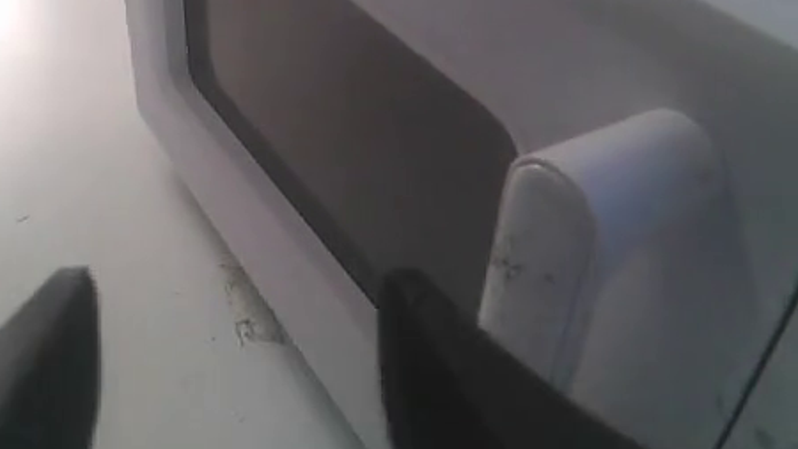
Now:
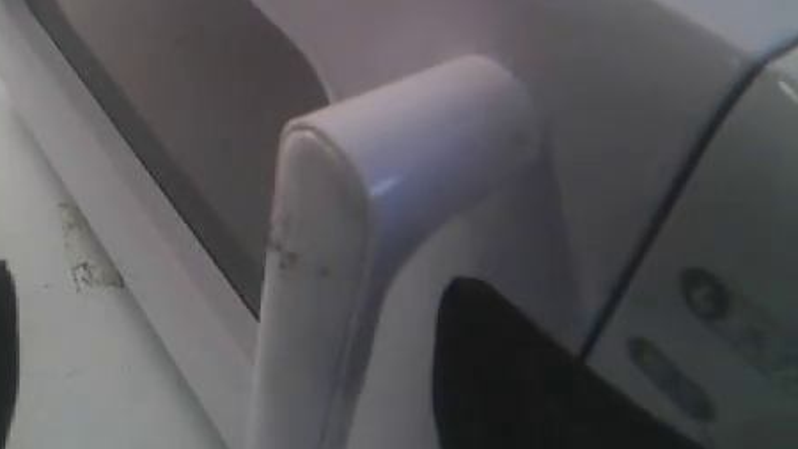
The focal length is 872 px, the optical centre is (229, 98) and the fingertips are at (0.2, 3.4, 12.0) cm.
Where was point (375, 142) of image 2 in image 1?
[591, 172]
